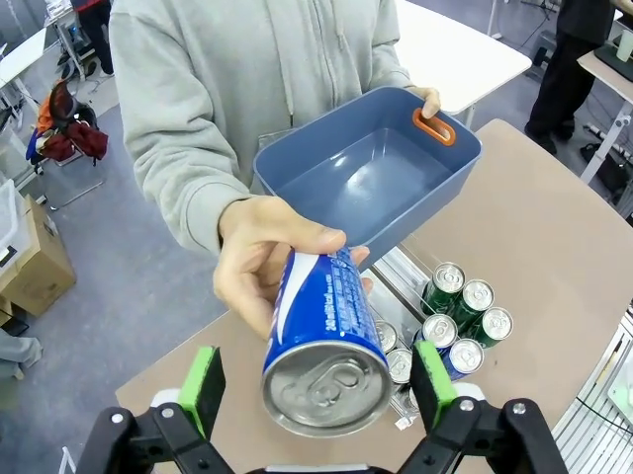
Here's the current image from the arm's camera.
what depth is the spot at (x=298, y=121) at -> 53.5 centimeters
the depth at the spot at (x=573, y=161)? -> 194.3 centimeters
Is the camera closer to the spot at (x=357, y=160) than to the spot at (x=111, y=101)? -> yes
how far is it the spot at (x=357, y=160) to the spot at (x=264, y=414) -> 45.9 centimeters
